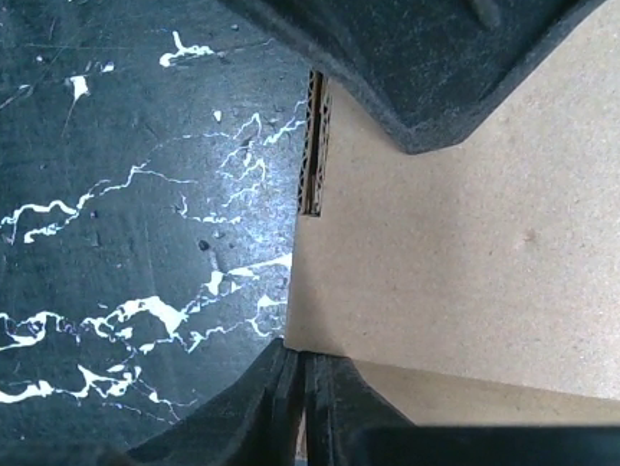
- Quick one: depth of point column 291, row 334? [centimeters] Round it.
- About 12 cm from the camera.
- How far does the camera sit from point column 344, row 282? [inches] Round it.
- Point column 344, row 282 sits about 5 in away.
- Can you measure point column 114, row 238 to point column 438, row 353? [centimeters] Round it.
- ~11 cm
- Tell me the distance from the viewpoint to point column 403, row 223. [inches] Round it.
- Estimated at 5 in.
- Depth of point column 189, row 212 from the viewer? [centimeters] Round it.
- Estimated at 18 cm.
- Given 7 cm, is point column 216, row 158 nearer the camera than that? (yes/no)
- no
